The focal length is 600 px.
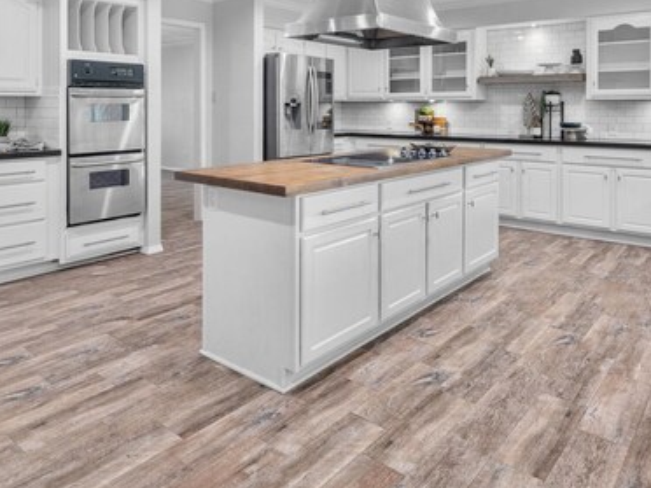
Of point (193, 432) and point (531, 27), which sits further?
point (531, 27)

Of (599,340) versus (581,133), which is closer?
(599,340)

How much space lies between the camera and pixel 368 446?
2249 mm

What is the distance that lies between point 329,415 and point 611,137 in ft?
15.9

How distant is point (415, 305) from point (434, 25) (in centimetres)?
181

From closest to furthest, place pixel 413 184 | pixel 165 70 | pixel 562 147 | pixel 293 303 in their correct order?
pixel 293 303, pixel 413 184, pixel 562 147, pixel 165 70

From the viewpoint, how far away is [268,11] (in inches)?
252

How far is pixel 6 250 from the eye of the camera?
13.7ft

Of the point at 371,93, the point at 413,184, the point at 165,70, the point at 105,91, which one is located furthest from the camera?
the point at 165,70

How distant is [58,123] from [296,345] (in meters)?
2.92

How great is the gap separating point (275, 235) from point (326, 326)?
501 mm

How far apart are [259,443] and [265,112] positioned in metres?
4.54

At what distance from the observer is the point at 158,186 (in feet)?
16.7

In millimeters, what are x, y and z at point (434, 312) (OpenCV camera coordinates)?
(661, 405, 3660)

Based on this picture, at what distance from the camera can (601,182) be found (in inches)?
215

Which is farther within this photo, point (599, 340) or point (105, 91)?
point (105, 91)

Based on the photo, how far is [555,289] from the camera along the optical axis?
4142 millimetres

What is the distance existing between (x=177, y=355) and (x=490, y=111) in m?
5.00

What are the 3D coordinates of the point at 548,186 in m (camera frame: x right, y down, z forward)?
(2.17, -0.57, 5.78)

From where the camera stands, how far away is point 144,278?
4.37 metres

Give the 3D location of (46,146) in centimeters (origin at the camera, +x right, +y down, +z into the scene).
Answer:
(-213, -75, 448)

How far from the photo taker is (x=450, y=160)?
3591 millimetres

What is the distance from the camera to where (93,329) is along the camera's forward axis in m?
3.38
